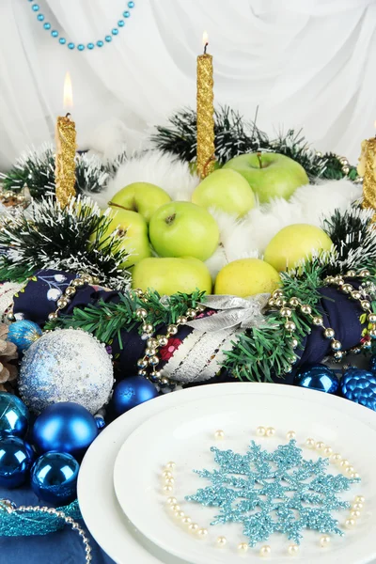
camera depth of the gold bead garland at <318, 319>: 87.6 centimeters.
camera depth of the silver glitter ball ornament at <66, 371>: 81.3 centimeters.
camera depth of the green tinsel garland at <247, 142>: 121.1 centimeters.
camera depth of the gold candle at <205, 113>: 112.2 centimeters.
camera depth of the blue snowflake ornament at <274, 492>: 73.7 centimeters.
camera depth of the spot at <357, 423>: 77.7 centimeters.
